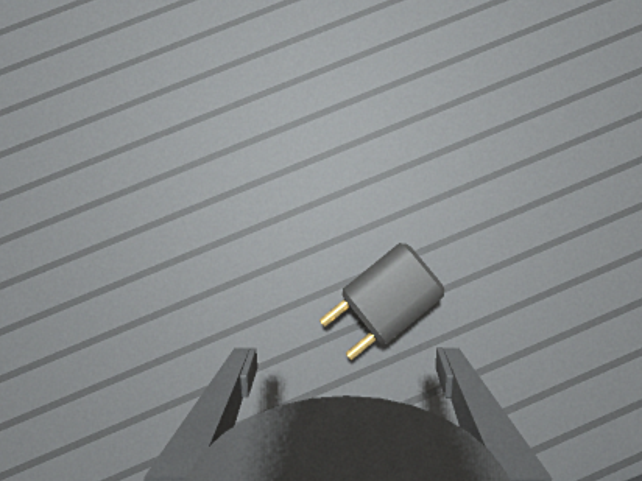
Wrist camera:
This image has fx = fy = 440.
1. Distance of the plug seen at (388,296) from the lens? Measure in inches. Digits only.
7.5
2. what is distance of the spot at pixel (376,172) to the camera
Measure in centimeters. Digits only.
21.8
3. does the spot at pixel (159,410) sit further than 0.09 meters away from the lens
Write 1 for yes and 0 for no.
1
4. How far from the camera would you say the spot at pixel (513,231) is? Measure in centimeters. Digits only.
21.2
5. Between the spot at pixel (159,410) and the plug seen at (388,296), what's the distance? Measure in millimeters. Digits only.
120
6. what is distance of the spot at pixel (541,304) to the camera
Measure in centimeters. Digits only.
20.7
